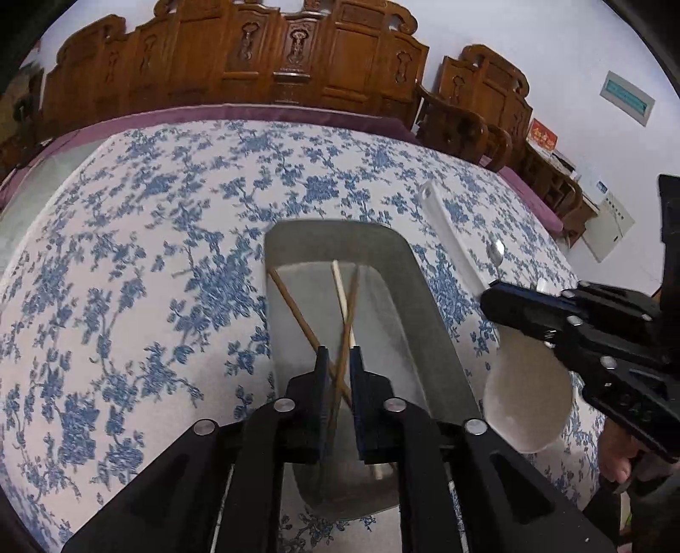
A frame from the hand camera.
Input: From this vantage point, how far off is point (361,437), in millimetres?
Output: 69 mm
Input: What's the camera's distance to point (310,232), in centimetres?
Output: 21.8 cm
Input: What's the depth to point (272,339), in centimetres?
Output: 19.5 cm
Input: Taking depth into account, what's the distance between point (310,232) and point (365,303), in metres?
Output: 0.081 m
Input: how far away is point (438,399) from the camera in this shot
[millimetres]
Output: 182 mm
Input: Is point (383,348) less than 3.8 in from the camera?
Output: no
